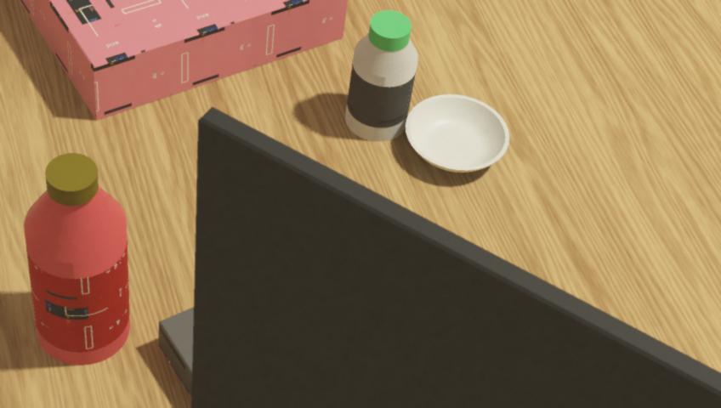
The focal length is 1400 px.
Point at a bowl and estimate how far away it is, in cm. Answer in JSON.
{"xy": [457, 133], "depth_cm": 107.9}
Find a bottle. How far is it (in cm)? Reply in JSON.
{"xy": [78, 264], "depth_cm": 83.3}
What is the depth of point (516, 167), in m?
1.067
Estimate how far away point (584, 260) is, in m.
1.013
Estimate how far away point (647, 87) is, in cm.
114.1
